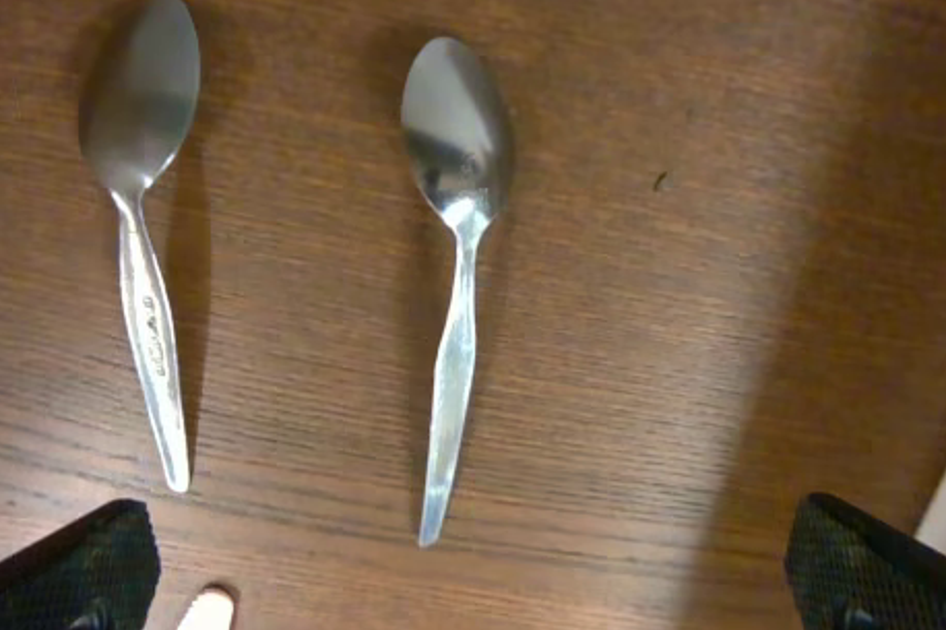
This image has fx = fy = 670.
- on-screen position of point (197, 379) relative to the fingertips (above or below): above
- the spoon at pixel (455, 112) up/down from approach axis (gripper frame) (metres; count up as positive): 0.04
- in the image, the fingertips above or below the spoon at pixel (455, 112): below
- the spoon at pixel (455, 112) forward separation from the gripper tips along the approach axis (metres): 0.08
